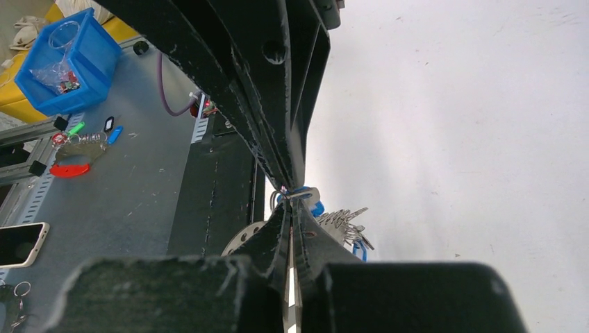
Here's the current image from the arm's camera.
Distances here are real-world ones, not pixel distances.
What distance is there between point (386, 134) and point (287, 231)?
~0.37 metres
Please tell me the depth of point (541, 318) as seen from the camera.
0.28 metres from the camera.
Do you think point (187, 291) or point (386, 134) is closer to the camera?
Closer: point (187, 291)
